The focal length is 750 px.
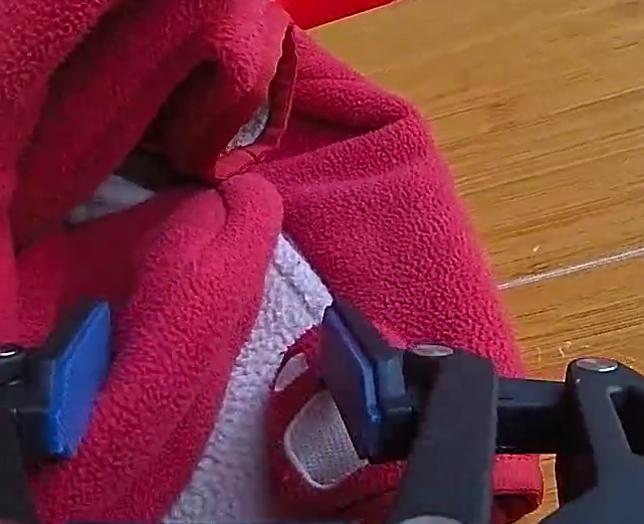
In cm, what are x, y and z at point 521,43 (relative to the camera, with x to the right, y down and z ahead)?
(9.5, -9.7, 32.9)

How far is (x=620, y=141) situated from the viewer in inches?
9.71

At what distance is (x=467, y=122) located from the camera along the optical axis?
0.29 m

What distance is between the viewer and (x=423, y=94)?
1.073 ft

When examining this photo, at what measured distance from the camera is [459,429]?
80mm

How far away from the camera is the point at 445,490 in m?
0.07

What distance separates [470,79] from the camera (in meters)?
0.32

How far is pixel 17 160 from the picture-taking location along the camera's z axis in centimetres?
14.0

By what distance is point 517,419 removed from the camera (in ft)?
0.31

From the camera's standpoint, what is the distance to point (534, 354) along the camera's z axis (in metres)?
0.19
